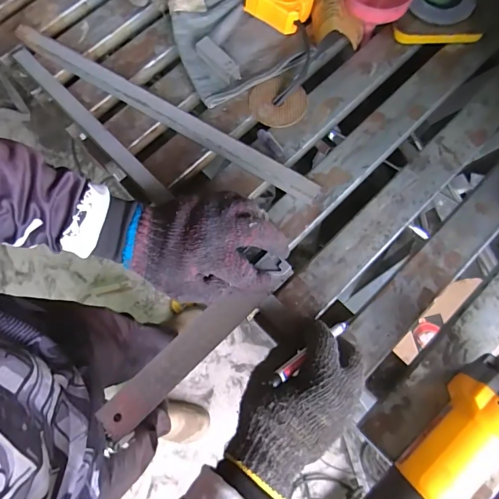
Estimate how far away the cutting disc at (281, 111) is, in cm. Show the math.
Opposite edges: (248, 102), (307, 102)
Actual span ≈ 7.5 cm
Span in the image = 307 − 248 = 59 px
Focal length ≈ 390 px
Depth = focal length × actual span / span in the image = 390 × 7.5 / 59 = 49.6 cm
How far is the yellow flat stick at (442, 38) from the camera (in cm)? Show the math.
Opposite edges: (392, 32), (480, 38)
Actual span ≈ 11.5 cm
Span in the image = √((480 − 392)² + (38 − 32)²) = 88 px
Depth = focal length × actual span / span in the image = 390 × 11.5 / 88 = 51.0 cm
